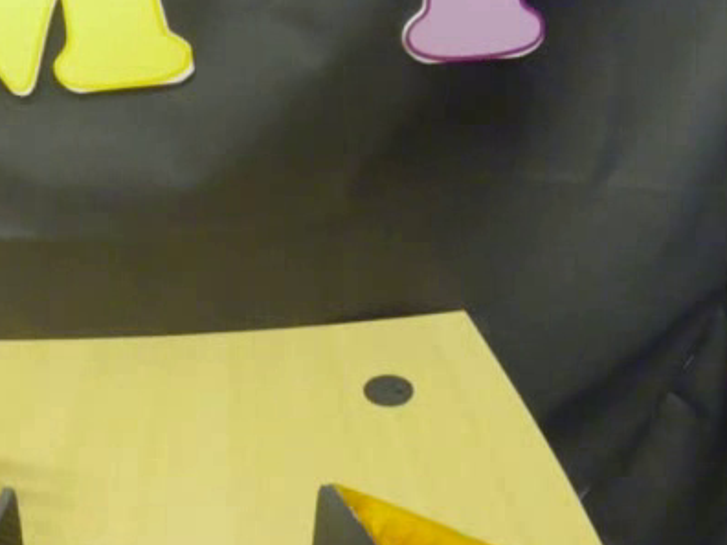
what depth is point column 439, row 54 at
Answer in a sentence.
The estimated depth of point column 439, row 54 from the camera is 58.3 cm.

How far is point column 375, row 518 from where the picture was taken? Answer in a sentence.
The depth of point column 375, row 518 is 13.6 cm.

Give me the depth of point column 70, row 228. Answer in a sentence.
Along the camera's viewing axis, point column 70, row 228 is 61.8 cm out.

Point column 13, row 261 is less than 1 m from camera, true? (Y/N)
Y

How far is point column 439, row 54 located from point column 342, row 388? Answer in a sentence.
The distance from point column 439, row 54 to point column 342, row 388 is 41.3 cm.

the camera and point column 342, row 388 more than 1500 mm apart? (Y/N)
N

